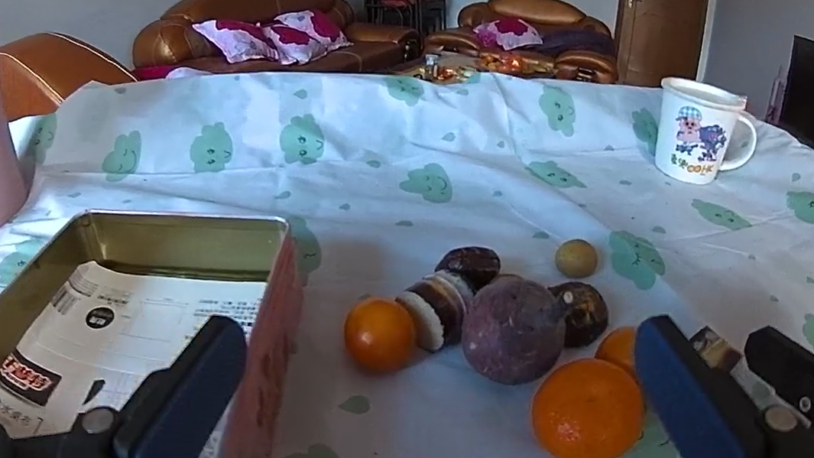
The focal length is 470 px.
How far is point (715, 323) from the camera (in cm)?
24.6
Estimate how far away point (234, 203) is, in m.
0.350
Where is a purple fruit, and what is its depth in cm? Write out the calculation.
Location: (513, 334)
Opposite edges: (497, 382), (531, 281)
Span in pixels = sqrt((531 - 497)^2 + (382 - 281)^2) = 107 px
Real span ≈ 4.8 cm
Distance = focal length * real span / span in pixels = 470 * 4.8 / 107 = 21.1 cm
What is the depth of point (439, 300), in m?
0.221
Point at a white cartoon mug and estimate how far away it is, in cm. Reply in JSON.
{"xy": [700, 117], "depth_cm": 41.9}
